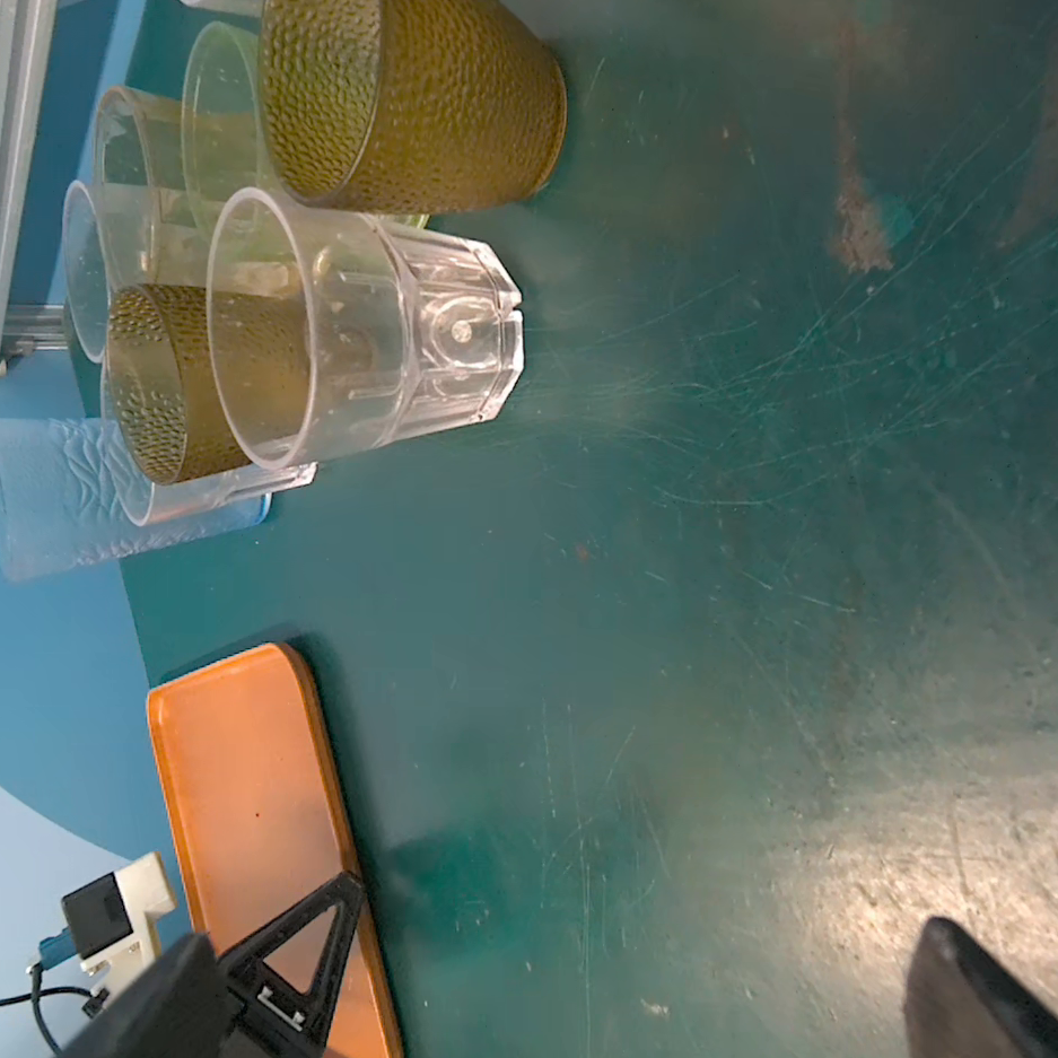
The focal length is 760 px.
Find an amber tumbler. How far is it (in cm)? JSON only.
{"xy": [409, 78], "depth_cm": 20.0}
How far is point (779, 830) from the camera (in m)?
0.231
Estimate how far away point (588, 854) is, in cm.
29.8
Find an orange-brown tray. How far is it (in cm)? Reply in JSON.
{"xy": [236, 718], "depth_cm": 51.1}
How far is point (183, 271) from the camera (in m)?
0.322
